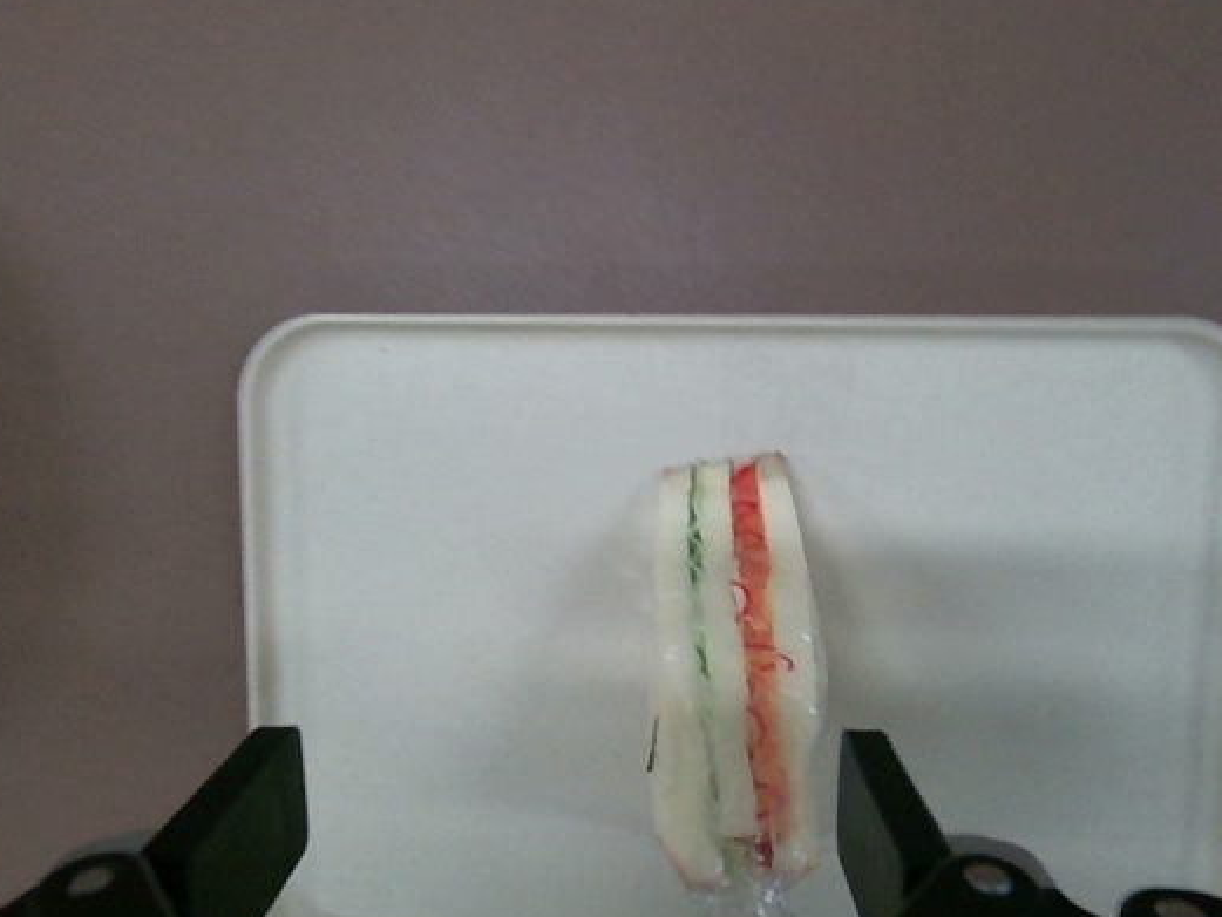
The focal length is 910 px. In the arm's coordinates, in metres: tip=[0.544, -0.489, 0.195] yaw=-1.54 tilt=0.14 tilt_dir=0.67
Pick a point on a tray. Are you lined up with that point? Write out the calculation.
Tray: at (430, 580)
Where the gripper would land: (654, 561)
Offset right in the picture ≈ -0.089 m
Offset up in the picture ≈ -0.008 m
Picture right, in the arm's axes = (cos(yaw), sin(yaw)) = (cos(-1.54), sin(-1.54)) = (0.031, -1.000)
Picture up, in the arm's axes = (-sin(yaw), cos(yaw)) = (1.000, 0.031)
Move = offset right × picture right + offset up × picture up = -0.089 × (0.031, -1.000) + (-0.008) × (1.000, 0.031) = (-0.011, 0.089) m
Target = tip + move = (0.544, -0.489) + (-0.011, 0.089) = (0.533, -0.400) m
Distance to move = √((-0.011)² + 0.089²) = 0.090 m
Lined up (within 0.02 m)? 0.090 ≥ 0.02, so no
